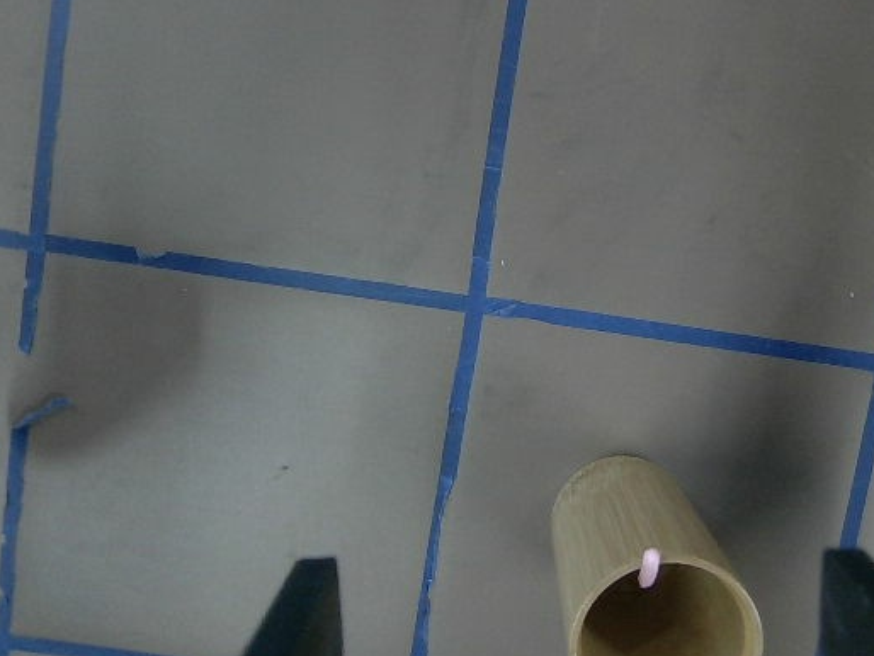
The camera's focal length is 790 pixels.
Distance from the jaw tips to the cylinder at pixel x=686, y=634 along the approach axis? Use a full sentence.
The forward offset of the cylinder at pixel x=686, y=634 from the gripper's fingertips along the approach axis is 22.3cm.
Sideways and up-down adjustment to point the claw at the cylinder at pixel x=686, y=634? Use a full sentence.
To point right at the cylinder at pixel x=686, y=634, I need to shift 7.2cm right and 14.3cm down.
